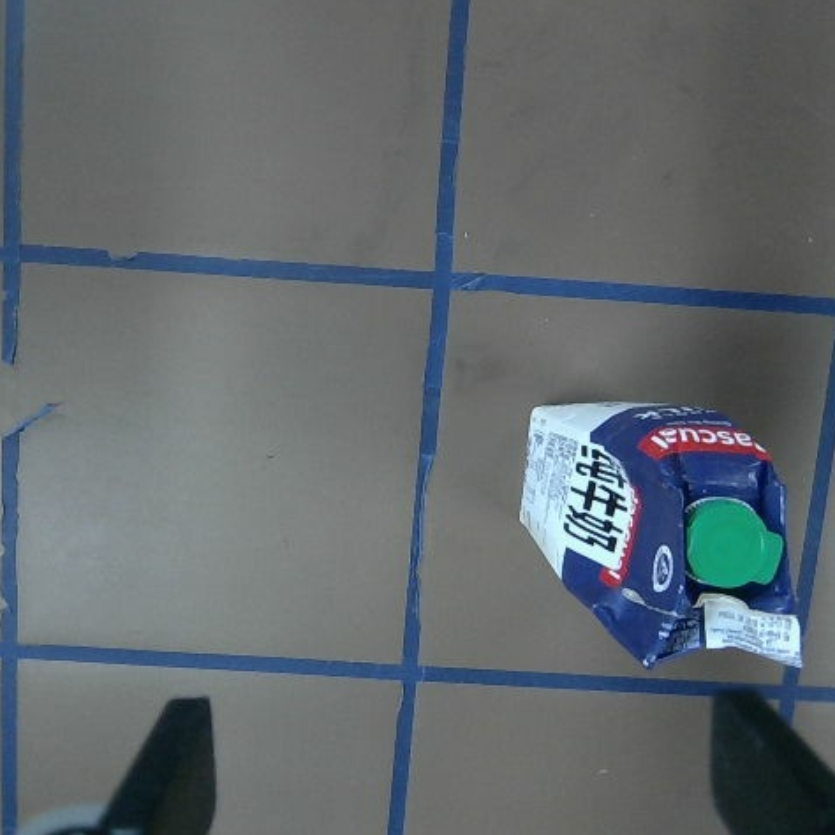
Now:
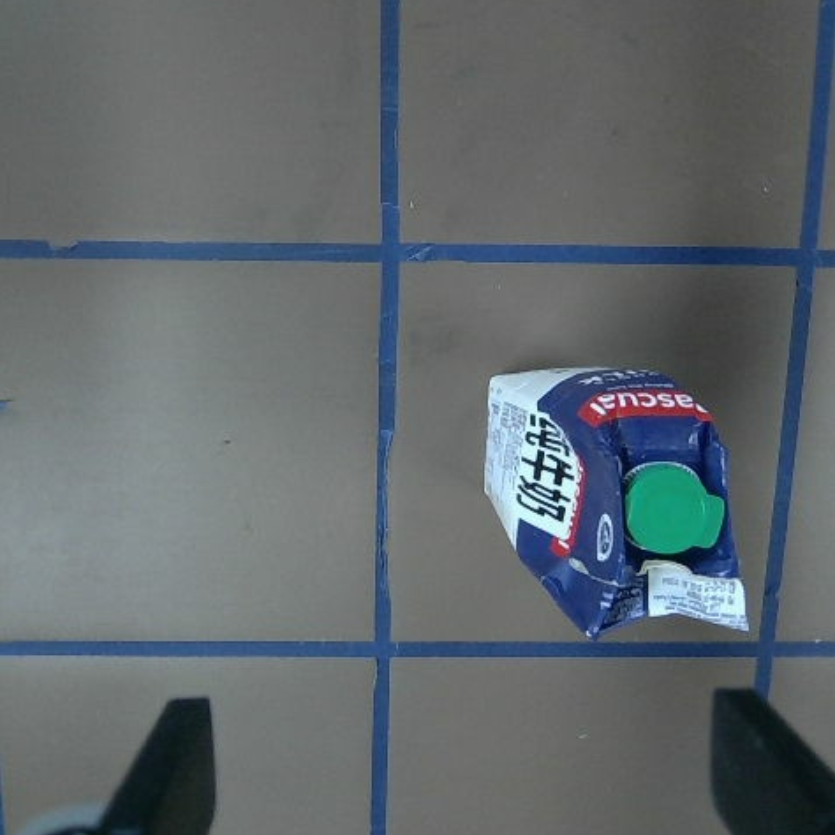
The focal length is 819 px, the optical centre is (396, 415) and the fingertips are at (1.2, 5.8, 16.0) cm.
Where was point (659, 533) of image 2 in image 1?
[718, 567]
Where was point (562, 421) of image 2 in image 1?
[619, 453]
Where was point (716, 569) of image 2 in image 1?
[772, 605]
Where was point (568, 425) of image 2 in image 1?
[625, 457]
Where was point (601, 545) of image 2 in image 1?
[658, 576]
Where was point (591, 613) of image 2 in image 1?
[647, 643]
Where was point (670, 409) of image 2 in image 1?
[729, 446]
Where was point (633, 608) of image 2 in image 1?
[689, 639]
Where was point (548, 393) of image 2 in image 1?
[602, 425]
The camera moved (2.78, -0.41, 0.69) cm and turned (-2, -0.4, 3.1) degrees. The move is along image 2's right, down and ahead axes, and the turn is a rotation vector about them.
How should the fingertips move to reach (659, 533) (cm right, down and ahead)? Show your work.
Match in image 1: (718, 567)
Lens distortion: small
Without the rotation = (718, 567) rotated by (2, 0.4, -3.1) degrees = (730, 520)
Parallax in x = 730 - 659 = 71 px
Pixels from centre = 730 - 396 = 334 px
Depth = (focal length * move right - pixels from centre * move ahead) / parallax = (819 * 2.78 - 334 * 0.69) / 71 = (2276.82 - 230.46) / 71 = 2046.36 / 71 = 28.8 cm
Right of the camera = (x - centre x) * depth / focal length = (659 - 396) * 28.8 / 819 = 9.2 cm
Down from the camera = (y - centre y) * depth / focal length = (533 - 415) * 28.8 / 819 = 4.1 cm
Offset = (right, down, depth) - fingertips = (9.2, 4.1, 28.8) - (1.2, 5.8, 16.0) = (8.0, -1.7, 12.8) cm
Would closing now pinch that exact spot? no
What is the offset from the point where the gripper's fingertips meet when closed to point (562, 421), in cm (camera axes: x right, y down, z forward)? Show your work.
Match in image 1: (619, 453)
Lens distortion: small
Without the rotation = (619, 453) rotated by (2, 0.4, -3.1) degrees = (626, 412)
Parallax in x = 626 - 562 = 64 px
Pixels from centre = 626 - 396 = 230 px
Depth = (focal length * move right - pixels from centre * move ahead) / parallax = (819 * 2.78 - 230 * 0.69) / 64 = (2276.82 - 158.7) / 64 = 2118.12 / 64 = 33.1 cm
Right of the camera = (x - centre x) * depth / focal length = (562 - 396) * 33.1 / 819 = 6.7 cm
Down from the camera = (y - centre y) * depth / focal length = (421 - 415) * 33.1 / 819 = 0.2 cm
Offset = (right, down, depth) - fingertips = (6.7, 0.2, 33.1) - (1.2, 5.8, 16.0) = (5.5, -5.6, 17.1) cm
Would closing now pinch that exact spot? no
